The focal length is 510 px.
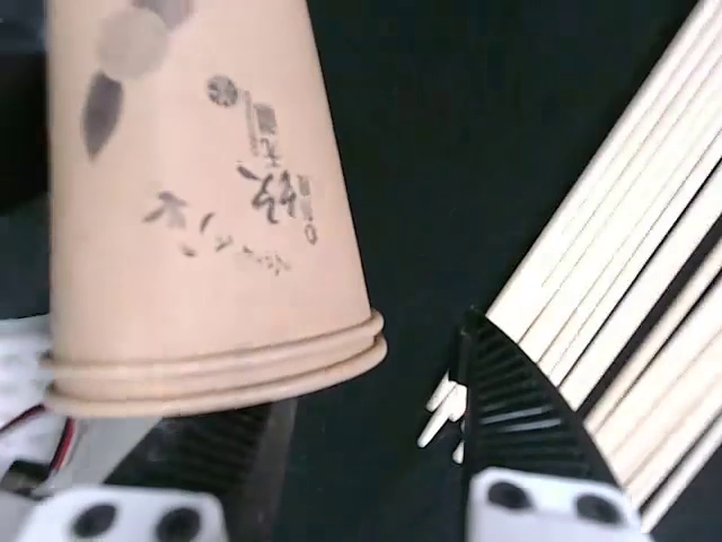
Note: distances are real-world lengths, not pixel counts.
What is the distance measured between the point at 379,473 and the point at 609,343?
106 millimetres

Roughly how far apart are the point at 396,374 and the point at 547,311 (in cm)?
6.2

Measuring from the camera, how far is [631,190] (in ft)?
0.603

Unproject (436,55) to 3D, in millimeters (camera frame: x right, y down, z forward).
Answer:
(25, -64, 157)

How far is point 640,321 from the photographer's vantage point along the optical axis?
0.203m

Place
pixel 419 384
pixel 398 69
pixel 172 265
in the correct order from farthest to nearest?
pixel 419 384 → pixel 398 69 → pixel 172 265

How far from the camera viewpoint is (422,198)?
17.3 cm

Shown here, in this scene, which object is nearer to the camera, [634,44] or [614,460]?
[634,44]

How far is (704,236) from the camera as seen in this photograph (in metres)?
0.195

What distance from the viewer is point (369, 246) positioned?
0.175m

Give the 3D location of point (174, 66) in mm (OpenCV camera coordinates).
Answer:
(-32, -36, 92)

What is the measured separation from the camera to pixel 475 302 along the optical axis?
0.190 metres

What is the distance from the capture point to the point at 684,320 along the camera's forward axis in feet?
0.678

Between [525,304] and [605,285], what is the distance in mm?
32

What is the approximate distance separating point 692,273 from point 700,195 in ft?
0.103

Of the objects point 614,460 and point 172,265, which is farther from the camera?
point 614,460

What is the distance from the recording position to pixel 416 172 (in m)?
0.169

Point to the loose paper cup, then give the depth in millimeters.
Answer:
(203, 226), 93 millimeters
